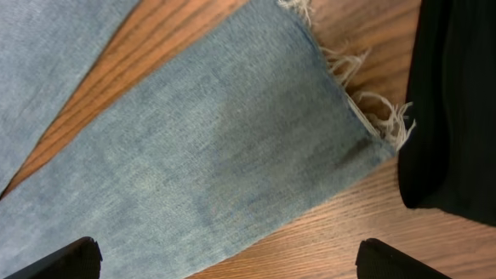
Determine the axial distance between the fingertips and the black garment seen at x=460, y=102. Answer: 7.2 centimeters.
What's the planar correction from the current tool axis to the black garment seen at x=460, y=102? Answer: Right: 12.3 centimeters, up: 3.5 centimeters.
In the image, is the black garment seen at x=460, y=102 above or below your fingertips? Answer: Above.
